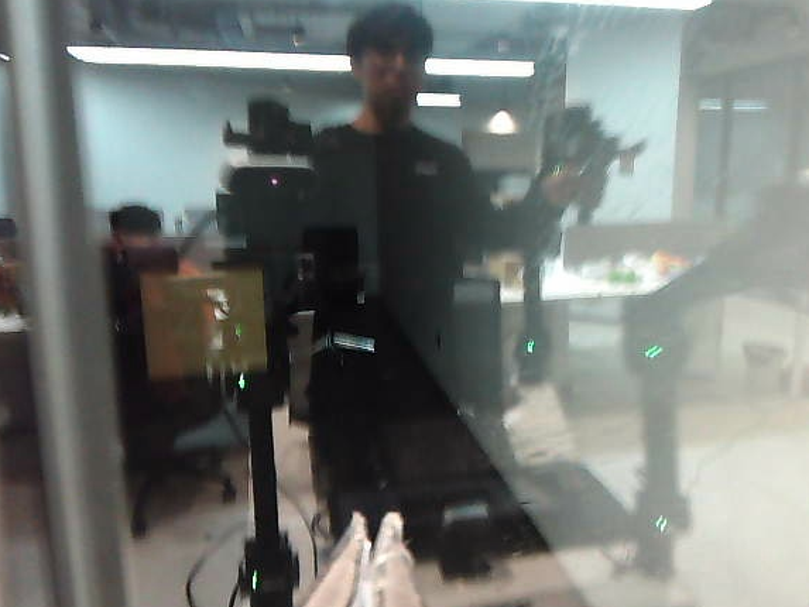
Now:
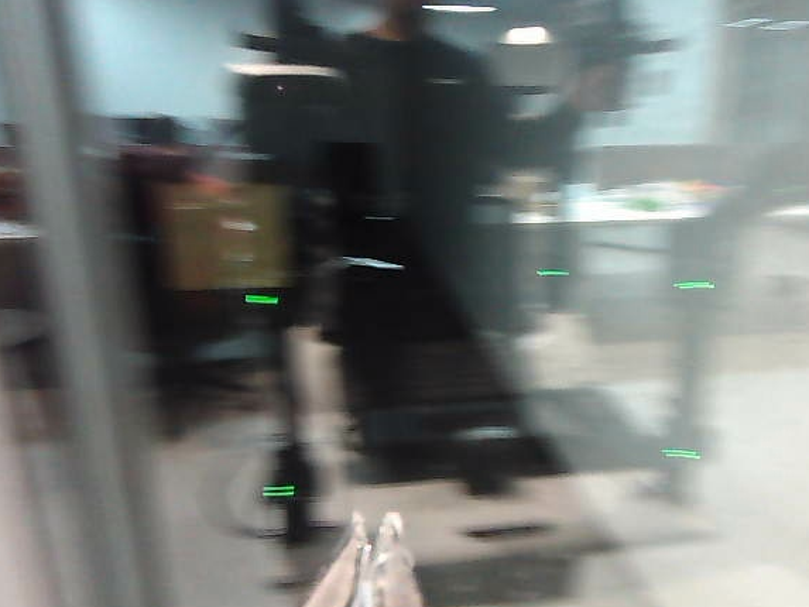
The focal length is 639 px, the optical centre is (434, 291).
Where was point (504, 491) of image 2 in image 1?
[484, 571]
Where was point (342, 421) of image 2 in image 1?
[313, 507]
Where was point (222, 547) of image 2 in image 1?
out of view
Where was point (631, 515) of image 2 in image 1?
[616, 595]
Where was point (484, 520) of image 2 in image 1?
[467, 601]
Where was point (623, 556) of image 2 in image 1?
out of view
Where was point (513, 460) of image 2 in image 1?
[493, 540]
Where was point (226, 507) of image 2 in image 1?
[195, 597]
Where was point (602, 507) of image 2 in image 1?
[585, 587]
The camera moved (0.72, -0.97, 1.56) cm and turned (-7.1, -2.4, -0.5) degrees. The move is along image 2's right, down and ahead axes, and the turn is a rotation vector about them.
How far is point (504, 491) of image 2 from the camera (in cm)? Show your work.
Same point in image 1: (484, 571)
Lens distortion: small
Without the rotation = (484, 571) rotated by (7.1, 2.4, 0.5) degrees = (506, 482)
Disparity in y = 482 - 491 = -9 px, too small to triangulate
Depth ≈ 107.1 cm
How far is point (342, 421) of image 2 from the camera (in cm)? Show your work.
Same point in image 1: (313, 507)
Lens distortion: small
Without the rotation = (313, 507) rotated by (7.1, 2.4, 0.5) degrees = (343, 420)
Disparity in x = 343 - 342 = 1 px, too small to triangulate
Depth ≈ 126.5 cm
